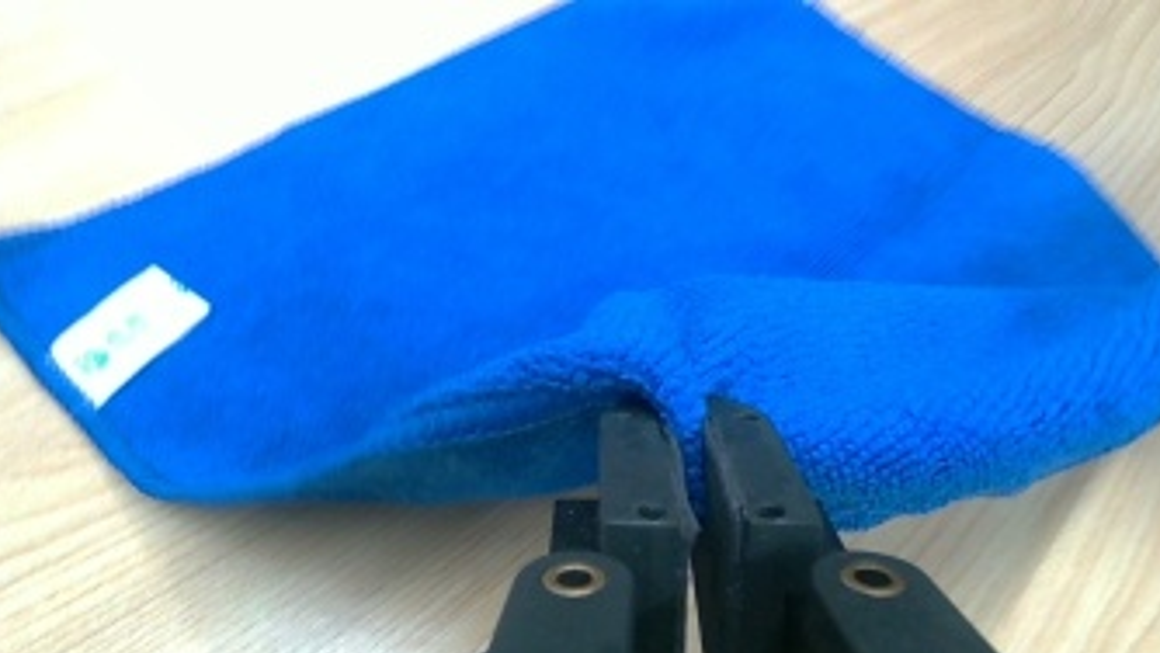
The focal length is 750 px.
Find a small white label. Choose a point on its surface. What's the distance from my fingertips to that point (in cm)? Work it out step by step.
Where the fingertips would meet: pixel (670, 460), depth ≈ 11.2 cm
Small white label: pixel (147, 314), depth ≈ 19.5 cm
Forward = object depth - fingertip depth = 19.5 - 11.2 = 8.3 cm
Right of the fingertips ≈ -12.8 cm
Down from the fingertips ≈ -3.3 cm
Straight-line distance = √(forward² + right² + down²) = √(8.3² + (-12.8)² + (-3.3)²) = 15.6 cm
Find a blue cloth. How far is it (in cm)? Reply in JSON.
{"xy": [665, 210], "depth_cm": 23.9}
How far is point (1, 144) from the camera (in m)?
0.21
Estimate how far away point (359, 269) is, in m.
0.21
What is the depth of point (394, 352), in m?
0.20
